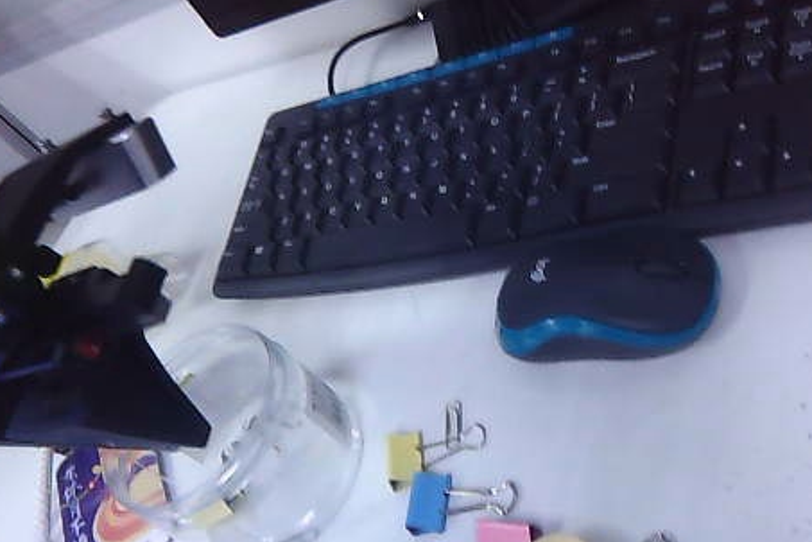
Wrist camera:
Carrying the blue clip at column 431, row 503 to the box at column 248, row 449 means a horizontal move to the left in the frame.
The mouse at column 613, row 295 is the target; the vertical direction the blue clip at column 431, row 503 needs to travel in the image is up.
to get centred horizontally in the frame, the mouse at column 613, row 295 needs to go left.
the on-screen vertical direction for getting the box at column 248, row 449 to the mouse at column 613, row 295 is up
In camera directions, the pink clip at column 502, row 537 must be moved to the blue clip at column 431, row 503 by 29 millimeters to the left, 9 millimeters up and 29 millimeters forward.
The horizontal direction the outer yellow clip at column 404, row 460 must move in the image to reach the mouse at column 613, row 295 is right.
